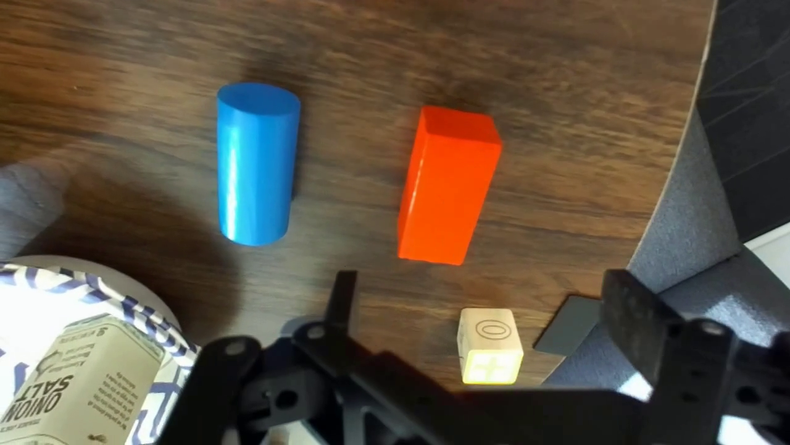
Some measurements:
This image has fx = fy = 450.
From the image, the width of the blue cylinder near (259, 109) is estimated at 0.03 meters.
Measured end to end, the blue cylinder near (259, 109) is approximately 0.06 meters.
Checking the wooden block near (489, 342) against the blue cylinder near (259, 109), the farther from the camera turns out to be the wooden block.
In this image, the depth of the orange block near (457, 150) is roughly 0.16 meters.
